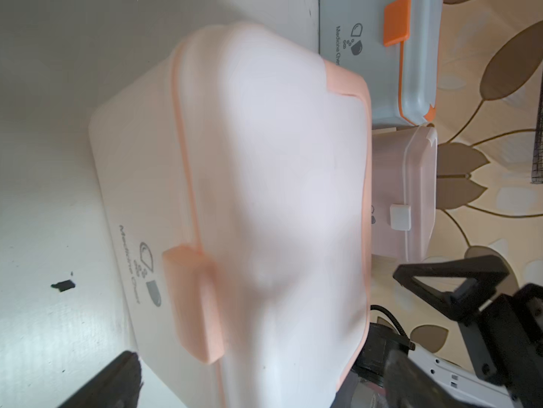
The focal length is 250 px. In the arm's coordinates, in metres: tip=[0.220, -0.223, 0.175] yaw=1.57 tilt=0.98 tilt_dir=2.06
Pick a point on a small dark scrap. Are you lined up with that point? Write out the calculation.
Small dark scrap: at (62, 286)
Where the gripper would land if lowered straight down: (232, 348)
Gap right in the image ≈ -0.023 m
Gap up in the image ≈ 0.003 m
Image right, in the arm's axes = (cos(yaw), sin(yaw)) = (cos(1.57), sin(1.57)) = (0.001, 1.000)
Image up, in the arm's axes = (-sin(yaw), cos(yaw)) = (-1.000, 0.001)
Move = gap right * image right + gap up * image up = -0.023 * (0.001, 1.000) + 0.003 * (-1.000, 0.001) = (-0.003, -0.023) m
Goal = tip + move = (0.220, -0.223) + (-0.003, -0.023) = (0.217, -0.246) m
Length of the move = sqrt((-0.003)^2 + (-0.023)^2) = 0.023 m
Lined up (within 0.02 m)? 0.023 >= 0.02, so no
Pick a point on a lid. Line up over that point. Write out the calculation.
Lid: at (404, 149)
Where the gripper would land if lowered straight down: (232, 348)
Gap right in the image ≈ 0.401 m
Gap up in the image ≈ 0.139 m
Image right, in the arm's axes = (cos(yaw), sin(yaw)) = (cos(1.57), sin(1.57)) = (0.001, 1.000)
Image up, in the arm's axes = (-sin(yaw), cos(yaw)) = (-1.000, 0.001)
Move = gap right * image right + gap up * image up = 0.401 * (0.001, 1.000) + 0.139 * (-1.000, 0.001) = (-0.139, 0.401) m
Goal = tip + move = (0.220, -0.223) + (-0.139, 0.401) = (0.081, 0.178) m
Length of the move = sqrt((-0.139)^2 + 0.401^2) = 0.424 m
Already lined up (within 0.02 m)? 0.424 >= 0.02, so no
